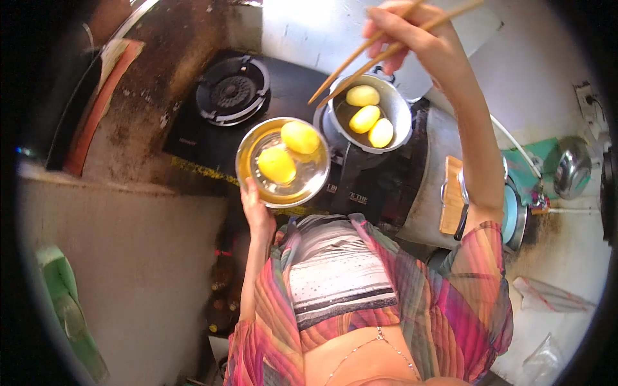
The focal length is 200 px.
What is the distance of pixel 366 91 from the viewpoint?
1.504ft

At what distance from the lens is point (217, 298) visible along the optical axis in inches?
39.58

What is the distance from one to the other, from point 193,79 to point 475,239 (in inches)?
34.92

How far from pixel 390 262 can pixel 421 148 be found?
52.9 cm

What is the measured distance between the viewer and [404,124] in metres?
0.460

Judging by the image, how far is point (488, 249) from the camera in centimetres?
17.9

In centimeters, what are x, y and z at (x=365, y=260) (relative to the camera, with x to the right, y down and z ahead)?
(6.3, 8.4, 24.2)

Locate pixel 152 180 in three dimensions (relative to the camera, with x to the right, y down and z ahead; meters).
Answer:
(-0.605, -0.059, 0.540)

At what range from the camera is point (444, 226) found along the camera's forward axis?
0.578 m

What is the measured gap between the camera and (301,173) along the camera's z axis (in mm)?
436

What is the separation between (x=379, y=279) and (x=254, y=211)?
0.802 ft

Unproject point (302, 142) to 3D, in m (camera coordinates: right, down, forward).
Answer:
(-0.029, -0.108, 0.388)

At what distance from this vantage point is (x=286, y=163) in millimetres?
374

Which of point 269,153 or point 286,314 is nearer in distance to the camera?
point 286,314

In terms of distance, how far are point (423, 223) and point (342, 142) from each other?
0.374m

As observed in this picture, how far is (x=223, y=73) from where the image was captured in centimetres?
54.0

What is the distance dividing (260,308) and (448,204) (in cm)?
66.6

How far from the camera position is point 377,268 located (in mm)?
225

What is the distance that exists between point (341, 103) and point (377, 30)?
0.386 meters
